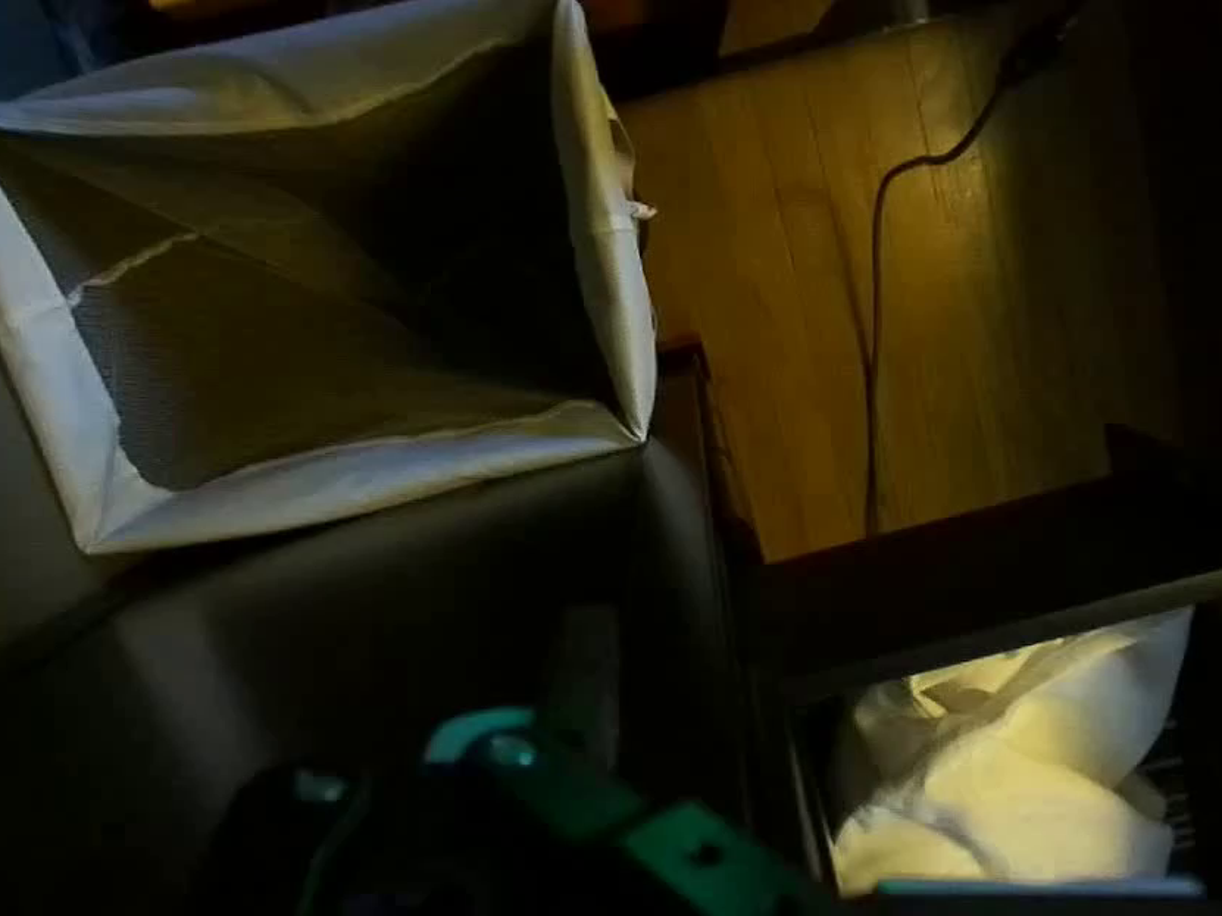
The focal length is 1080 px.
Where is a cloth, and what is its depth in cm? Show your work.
Position in the image: (993, 747)
Edges: (837, 761), (1152, 744)
Apparent size = sqrt((1152 - 837)^2 + (761 - 744)^2) = 315 px
Actual size: about 16.8 cm
Distance from the camera = focal length * actual size / apparent size = 1080 * 16.8 / 315 = 57.6 cm
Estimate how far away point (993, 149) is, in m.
1.278
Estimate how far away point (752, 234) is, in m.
1.295
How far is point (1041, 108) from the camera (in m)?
1.264
